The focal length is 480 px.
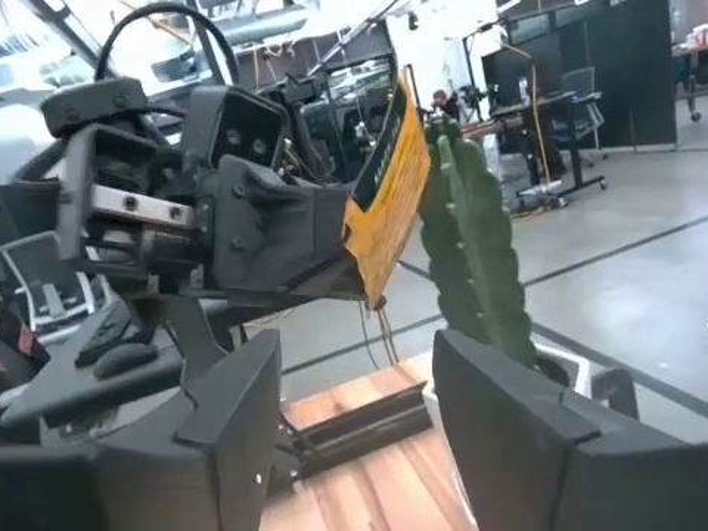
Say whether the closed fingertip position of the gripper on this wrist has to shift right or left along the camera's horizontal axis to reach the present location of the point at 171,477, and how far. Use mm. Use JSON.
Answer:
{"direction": "left", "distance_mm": 19}

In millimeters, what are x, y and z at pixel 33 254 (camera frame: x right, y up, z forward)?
(-2310, 80, 3252)

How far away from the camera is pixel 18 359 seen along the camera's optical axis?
173.2cm

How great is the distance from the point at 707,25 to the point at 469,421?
6.80m

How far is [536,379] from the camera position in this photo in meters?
0.08

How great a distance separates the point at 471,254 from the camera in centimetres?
37.7

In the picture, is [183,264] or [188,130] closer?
[183,264]

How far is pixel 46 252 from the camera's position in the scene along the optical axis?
3293mm

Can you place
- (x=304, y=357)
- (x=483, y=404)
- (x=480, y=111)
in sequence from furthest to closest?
(x=480, y=111), (x=304, y=357), (x=483, y=404)

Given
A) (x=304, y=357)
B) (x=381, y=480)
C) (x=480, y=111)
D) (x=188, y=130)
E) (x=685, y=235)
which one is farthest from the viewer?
(x=480, y=111)

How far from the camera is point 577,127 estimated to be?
498.5 cm

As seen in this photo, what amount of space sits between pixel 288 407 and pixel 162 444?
711 millimetres

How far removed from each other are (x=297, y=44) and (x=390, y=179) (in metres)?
5.62

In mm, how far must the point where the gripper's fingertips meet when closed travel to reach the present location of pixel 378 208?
55

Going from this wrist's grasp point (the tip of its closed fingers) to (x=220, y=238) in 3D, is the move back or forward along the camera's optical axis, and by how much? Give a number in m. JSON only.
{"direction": "forward", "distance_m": 0.093}

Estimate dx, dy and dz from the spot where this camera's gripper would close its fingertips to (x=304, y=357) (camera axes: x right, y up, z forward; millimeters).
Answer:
(-294, -514, 2641)

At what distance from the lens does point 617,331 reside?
2.32 meters

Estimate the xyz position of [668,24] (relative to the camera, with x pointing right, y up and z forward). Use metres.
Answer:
(3.142, 2.418, 5.024)

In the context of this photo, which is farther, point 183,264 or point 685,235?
point 685,235

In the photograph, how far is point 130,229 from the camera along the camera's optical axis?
19.2cm

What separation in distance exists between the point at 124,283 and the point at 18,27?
501.0 centimetres

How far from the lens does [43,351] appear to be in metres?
1.99

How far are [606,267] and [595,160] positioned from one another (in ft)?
10.51

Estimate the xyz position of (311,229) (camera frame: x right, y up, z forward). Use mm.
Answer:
(-18, 15, 202)

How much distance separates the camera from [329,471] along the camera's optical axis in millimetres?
577

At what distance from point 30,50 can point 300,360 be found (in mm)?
3765

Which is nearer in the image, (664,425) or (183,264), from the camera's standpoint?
(183,264)
